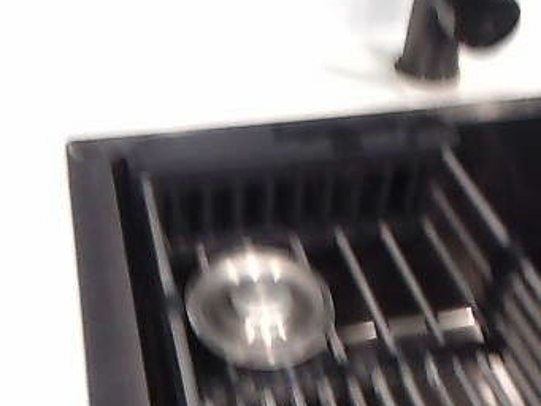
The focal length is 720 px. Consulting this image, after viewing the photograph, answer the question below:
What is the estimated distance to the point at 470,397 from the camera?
15.47 inches

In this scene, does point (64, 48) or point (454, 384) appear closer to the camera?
point (454, 384)

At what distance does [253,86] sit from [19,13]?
0.164 meters

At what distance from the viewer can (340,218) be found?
483 millimetres

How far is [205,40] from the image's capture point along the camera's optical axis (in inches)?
21.35

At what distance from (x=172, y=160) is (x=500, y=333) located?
21.7 cm

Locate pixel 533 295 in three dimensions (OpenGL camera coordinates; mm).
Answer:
(141, -50, -381)

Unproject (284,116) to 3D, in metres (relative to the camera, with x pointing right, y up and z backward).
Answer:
(0.010, 0.057, -0.478)

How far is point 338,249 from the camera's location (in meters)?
0.485

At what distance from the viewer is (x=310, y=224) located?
0.481 metres

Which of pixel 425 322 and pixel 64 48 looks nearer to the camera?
pixel 425 322

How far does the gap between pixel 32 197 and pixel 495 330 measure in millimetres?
274

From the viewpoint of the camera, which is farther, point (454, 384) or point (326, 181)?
point (326, 181)

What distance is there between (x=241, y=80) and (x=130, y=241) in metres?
0.163

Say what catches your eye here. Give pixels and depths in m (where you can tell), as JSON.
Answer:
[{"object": "black wire rack", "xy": [403, 379]}, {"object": "sink", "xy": [94, 317], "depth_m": 0.330}, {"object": "round shiny metal strainer", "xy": [259, 305], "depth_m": 0.413}]

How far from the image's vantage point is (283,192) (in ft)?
1.500

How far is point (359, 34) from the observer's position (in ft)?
1.872

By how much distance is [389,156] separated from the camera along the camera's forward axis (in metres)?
0.453
